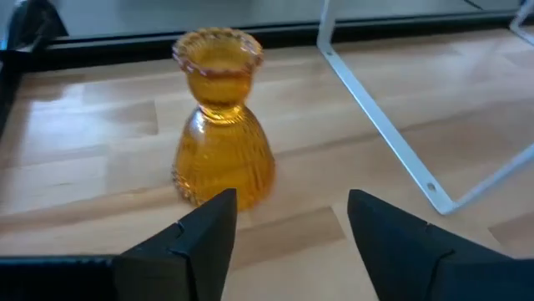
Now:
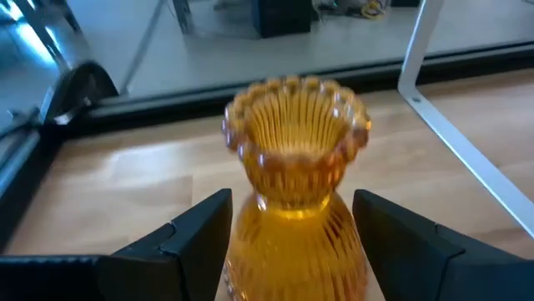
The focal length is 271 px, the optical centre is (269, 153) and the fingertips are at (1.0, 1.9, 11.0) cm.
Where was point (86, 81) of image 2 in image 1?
[39, 17]
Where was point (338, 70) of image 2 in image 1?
[265, 26]
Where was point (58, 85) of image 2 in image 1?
[14, 17]
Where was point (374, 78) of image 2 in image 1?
[297, 34]
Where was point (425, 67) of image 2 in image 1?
[338, 28]
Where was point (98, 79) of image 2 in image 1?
[49, 15]
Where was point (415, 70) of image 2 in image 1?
[329, 30]
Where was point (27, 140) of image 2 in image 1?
out of view
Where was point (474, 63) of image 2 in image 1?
[375, 29]
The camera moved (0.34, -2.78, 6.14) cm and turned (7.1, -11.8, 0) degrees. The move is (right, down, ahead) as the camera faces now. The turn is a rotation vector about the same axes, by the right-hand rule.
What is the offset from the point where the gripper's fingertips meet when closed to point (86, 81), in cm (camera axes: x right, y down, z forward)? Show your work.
Same point in image 1: (39, 17)
Lens distortion: small
With the camera's turn undone = (39, 17) rotated by (-7.1, 11.8, 0) degrees = (130, 71)
Parallax in x = 130 - 86 = 44 px
Pixels from centre = 130 - 269 = -139 px
Depth = (focal length * move right - pixels from centre * move ahead) / parallax = (271 * 0.34 - (-139) * 6.14) / 44 = (92.14 - (-853.46)) / 44 = 945.6 / 44 = 21.5 cm
Right of the camera ≈ -14.7 cm
Down from the camera ≈ -5.8 cm
Offset = (right, down, depth) - fingertips = (-14.7, -5.8, 21.5) - (1.0, 1.9, 11.0) = (-15.7, -7.7, 10.5) cm
If I closed now, would that point be between the fingertips? no
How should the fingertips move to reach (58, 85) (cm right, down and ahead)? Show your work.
Same point in image 1: (14, 17)
Lens distortion: small
With the camera's turn undone = (14, 17) rotated by (-7.1, 11.8, 0) degrees = (112, 73)
Parallax in x = 112 - 58 = 54 px
Pixels from centre = 112 - 269 = -157 px
Depth = (focal length * move right - pixels from centre * move ahead) / parallax = (271 * 0.34 - (-157) * 6.14) / 54 = (92.14 - (-963.98)) / 54 = 1056.12 / 54 = 19.6 cm
Right of the camera = (x - centre x) * depth / focal length = (58 - 269) * 19.6 / 271 = -15.3 cm
Down from the camera = (y - centre y) * depth / focal length = (85 - 153) * 19.6 / 271 = -4.9 cm
Offset = (right, down, depth) - fingertips = (-15.3, -4.9, 19.6) - (1.0, 1.9, 11.0) = (-16.3, -6.8, 8.6) cm
If I closed now, would that point be between the fingertips? no
